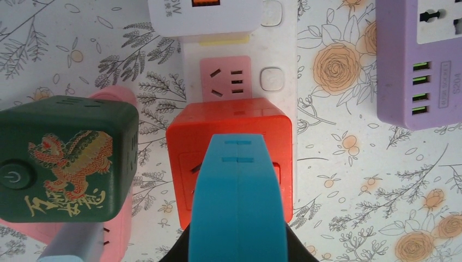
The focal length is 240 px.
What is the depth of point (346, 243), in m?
0.235
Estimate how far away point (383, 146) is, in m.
0.209
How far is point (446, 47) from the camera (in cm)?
15.8
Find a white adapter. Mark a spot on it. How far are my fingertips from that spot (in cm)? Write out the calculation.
Where the fingertips would meet: pixel (236, 215), depth ~ 9.5 cm
White adapter: pixel (189, 20), depth ~ 10.5 cm
Forward = object depth - fingertip depth = 10.5 - 9.5 = 1.0 cm
Right of the fingertips ~ -2.1 cm
Down from the fingertips ~ -8.3 cm
Straight-line distance = sqrt(forward**2 + right**2 + down**2) = sqrt(1.0**2 + (-2.1)**2 + (-8.3)**2) = 8.6 cm
